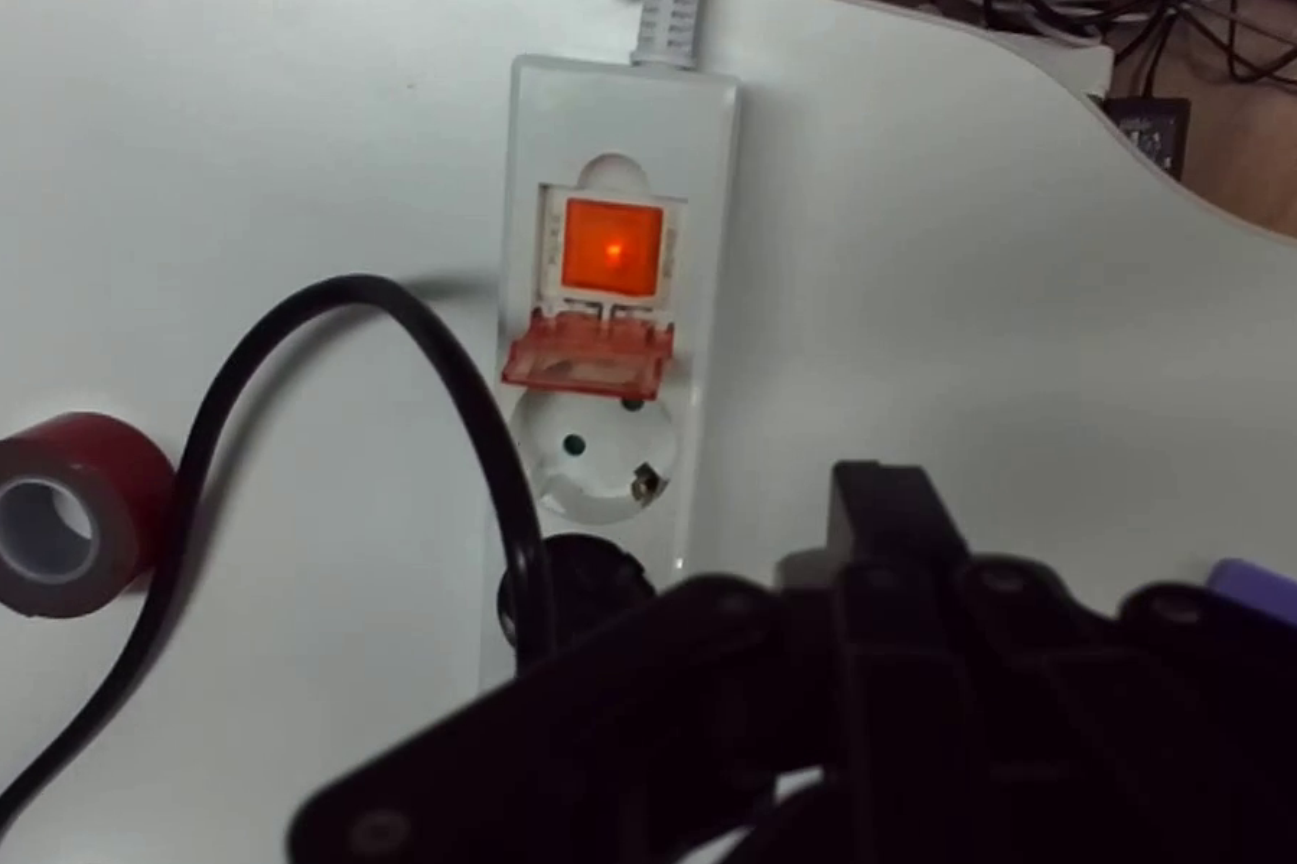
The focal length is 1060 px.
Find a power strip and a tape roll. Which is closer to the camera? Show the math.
Power strip: at (701, 269), depth ~ 23.1 cm
Tape roll: at (119, 476), depth ~ 27.7 cm
Compare the depths: 23.1 < 27.7
Closer: power strip
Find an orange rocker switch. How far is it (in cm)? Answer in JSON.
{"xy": [613, 247], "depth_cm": 23.1}
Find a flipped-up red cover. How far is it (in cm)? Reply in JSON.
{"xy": [586, 359], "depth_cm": 22.4}
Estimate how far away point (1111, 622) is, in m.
0.12
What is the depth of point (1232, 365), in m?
0.27
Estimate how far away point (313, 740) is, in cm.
31.8
